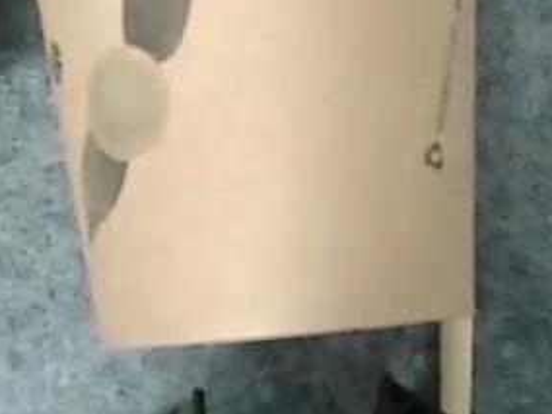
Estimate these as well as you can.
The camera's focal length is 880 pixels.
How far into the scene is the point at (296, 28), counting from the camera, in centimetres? 9.0 cm
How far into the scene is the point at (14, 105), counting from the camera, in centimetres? 14.4 cm
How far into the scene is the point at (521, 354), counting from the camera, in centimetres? 12.7 cm
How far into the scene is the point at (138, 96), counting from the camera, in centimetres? 9.5 cm
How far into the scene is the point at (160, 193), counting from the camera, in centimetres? 9.5 cm
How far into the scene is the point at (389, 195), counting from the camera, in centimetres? 9.3 cm
